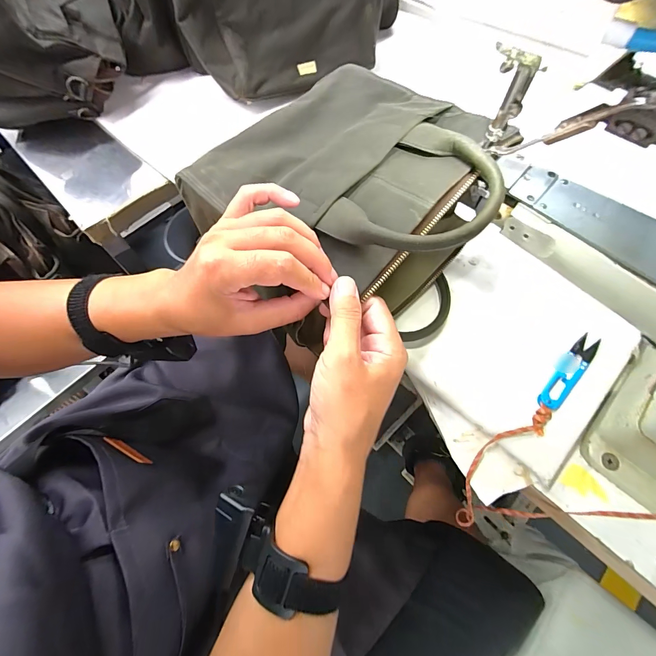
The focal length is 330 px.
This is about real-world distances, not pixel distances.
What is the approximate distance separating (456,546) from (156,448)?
1.377ft

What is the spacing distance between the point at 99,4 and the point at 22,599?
2.354 ft

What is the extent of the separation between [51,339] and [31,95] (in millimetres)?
425

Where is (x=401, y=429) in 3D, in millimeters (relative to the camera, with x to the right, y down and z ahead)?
(222, 306, 1007)

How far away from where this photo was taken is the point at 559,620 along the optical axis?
17.09 inches

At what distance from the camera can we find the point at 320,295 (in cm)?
24.9

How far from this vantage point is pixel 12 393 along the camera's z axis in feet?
2.170

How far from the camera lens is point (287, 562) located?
0.725 feet

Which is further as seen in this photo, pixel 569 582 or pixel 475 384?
pixel 569 582

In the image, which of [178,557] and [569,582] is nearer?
[178,557]

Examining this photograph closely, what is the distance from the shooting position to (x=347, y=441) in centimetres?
22.2

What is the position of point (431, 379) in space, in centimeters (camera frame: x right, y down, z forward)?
(10.5, 5.3, 34.0)

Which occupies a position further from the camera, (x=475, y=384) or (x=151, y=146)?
(x=151, y=146)

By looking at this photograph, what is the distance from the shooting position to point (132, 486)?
1.032 ft

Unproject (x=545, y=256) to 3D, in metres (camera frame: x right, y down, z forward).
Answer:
(0.177, -0.058, 0.272)

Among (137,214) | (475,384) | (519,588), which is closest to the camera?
(475,384)

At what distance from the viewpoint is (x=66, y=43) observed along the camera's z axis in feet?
1.449

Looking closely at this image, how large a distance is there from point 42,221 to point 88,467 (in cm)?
46.7

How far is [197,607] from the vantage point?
11.71 inches

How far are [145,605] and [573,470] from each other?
395mm

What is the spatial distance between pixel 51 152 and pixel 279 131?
455 mm

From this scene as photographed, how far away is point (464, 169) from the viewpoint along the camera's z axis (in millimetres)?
266

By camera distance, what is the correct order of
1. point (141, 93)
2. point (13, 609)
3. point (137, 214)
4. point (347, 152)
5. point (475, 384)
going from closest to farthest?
1. point (13, 609)
2. point (347, 152)
3. point (475, 384)
4. point (137, 214)
5. point (141, 93)
